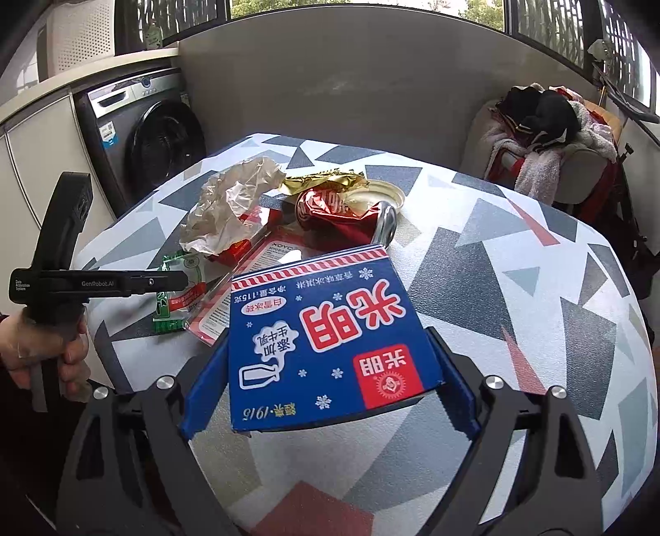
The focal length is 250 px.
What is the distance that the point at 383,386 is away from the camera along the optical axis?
82mm

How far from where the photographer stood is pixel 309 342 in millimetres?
97

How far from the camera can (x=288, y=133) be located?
1.061m

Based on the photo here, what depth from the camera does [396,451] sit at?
5.10 inches

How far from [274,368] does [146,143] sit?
999 mm

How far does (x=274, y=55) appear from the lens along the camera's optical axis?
0.777 metres

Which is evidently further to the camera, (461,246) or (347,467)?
(461,246)

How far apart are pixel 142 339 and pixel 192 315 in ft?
0.234

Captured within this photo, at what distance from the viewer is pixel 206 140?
3.412 ft

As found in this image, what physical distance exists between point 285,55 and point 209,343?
111.6 cm

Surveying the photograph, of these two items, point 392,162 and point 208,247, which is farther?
point 392,162

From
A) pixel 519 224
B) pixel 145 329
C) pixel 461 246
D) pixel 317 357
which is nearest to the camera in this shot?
pixel 317 357

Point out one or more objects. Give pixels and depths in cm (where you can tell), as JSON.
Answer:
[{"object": "gold foil wrapper", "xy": [326, 182], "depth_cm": 25.9}, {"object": "round lid", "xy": [383, 196]}, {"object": "blue carton", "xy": [326, 342], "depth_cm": 9.6}, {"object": "crushed red can", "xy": [342, 215], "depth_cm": 22.8}]

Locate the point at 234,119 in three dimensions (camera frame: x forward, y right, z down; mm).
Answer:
(986, -449, -675)

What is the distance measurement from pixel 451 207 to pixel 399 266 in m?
0.158

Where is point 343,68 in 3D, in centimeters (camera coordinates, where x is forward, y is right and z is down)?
(83.1, 5.4, -81.9)

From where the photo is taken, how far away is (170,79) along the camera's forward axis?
699 mm

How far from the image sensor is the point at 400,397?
7.8cm
